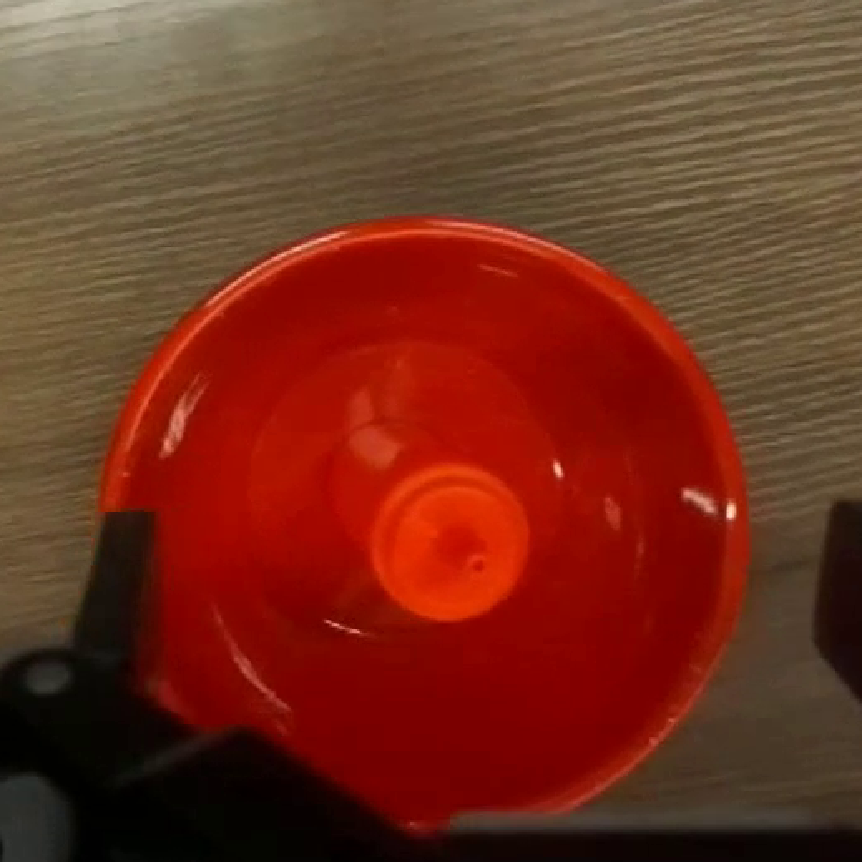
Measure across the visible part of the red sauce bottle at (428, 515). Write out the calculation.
Real size ~ 3.4 cm
Opposite edges: (372, 572), (479, 465)
Size in the image = sqrt((479 - 372)**2 + (572 - 465)**2) = 151 px
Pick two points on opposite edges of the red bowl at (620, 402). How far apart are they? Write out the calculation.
Real size ~ 15.7 cm
Opposite edges: (143, 374), (723, 650)
Size in the image = sqrt((723 - 143)**2 + (650 - 374)**2) = 642 px
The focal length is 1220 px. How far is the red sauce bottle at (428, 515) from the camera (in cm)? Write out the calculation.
Depth = focal length * real size / size in the image = 1220 * 3.4 / 151 = 27.5 cm
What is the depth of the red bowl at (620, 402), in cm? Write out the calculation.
Depth = focal length * real size / size in the image = 1220 * 15.7 / 642 = 29.8 cm
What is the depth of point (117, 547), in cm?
14.3
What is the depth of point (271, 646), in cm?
35.6
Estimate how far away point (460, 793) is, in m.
0.327
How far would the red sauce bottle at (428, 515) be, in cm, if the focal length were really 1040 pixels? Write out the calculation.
Depth = focal length * real size / size in the image = 1040 * 3.4 / 151 = 23.4 cm
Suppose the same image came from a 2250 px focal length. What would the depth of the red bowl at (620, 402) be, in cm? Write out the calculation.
Depth = focal length * real size / size in the image = 2250 * 15.7 / 642 = 55.0 cm
